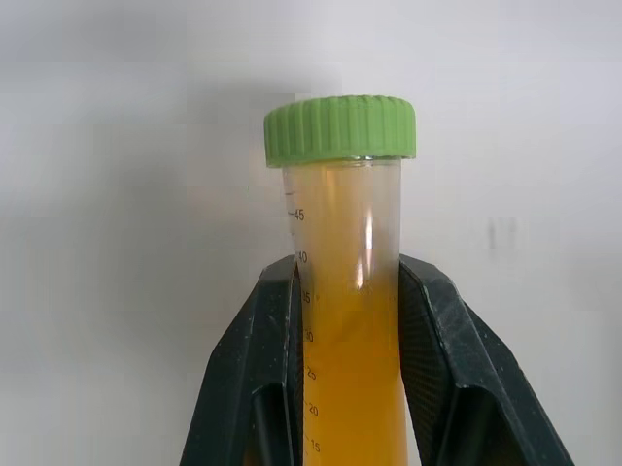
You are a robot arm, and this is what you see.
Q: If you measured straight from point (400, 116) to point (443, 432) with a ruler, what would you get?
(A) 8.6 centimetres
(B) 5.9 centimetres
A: (B)
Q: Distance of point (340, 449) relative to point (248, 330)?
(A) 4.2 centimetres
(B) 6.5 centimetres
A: (A)
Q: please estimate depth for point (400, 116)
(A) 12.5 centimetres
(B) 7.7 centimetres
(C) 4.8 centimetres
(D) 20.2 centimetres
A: (B)
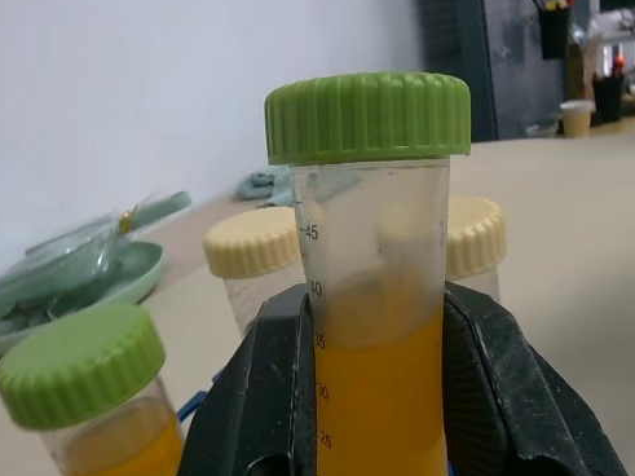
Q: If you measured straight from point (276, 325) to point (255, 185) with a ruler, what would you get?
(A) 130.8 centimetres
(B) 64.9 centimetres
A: (B)
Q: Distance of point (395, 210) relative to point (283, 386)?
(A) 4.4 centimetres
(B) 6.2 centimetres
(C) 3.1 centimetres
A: (C)
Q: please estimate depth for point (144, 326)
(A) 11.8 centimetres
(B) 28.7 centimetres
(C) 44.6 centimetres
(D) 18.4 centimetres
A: (A)
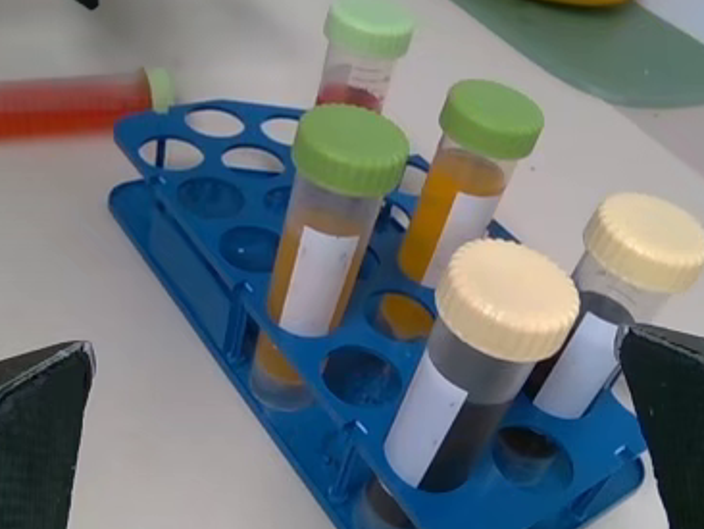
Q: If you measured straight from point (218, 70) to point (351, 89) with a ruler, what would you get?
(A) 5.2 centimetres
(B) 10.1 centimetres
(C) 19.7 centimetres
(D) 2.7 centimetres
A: (C)
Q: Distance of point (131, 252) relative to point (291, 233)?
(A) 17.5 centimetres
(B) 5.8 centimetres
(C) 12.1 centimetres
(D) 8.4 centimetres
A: (C)
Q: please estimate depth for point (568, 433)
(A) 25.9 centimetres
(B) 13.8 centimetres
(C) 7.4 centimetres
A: (A)
